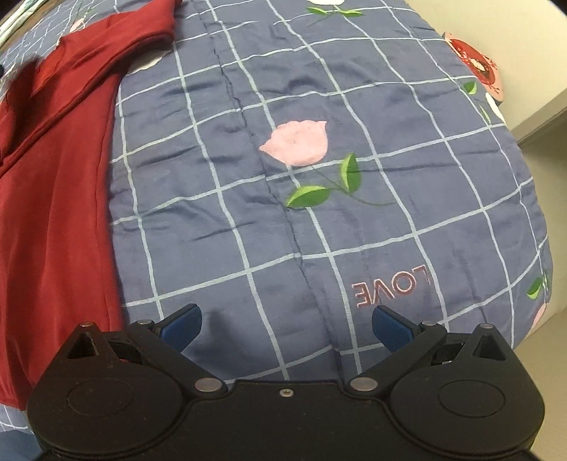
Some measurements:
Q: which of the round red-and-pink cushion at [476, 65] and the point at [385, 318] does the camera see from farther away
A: The round red-and-pink cushion at [476, 65]
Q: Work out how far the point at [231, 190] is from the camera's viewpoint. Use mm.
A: 190 mm
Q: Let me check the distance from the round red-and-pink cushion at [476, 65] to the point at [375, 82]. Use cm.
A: 83 cm
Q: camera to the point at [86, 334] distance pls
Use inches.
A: 3 in
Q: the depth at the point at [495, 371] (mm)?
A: 49 mm
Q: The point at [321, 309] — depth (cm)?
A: 17 cm
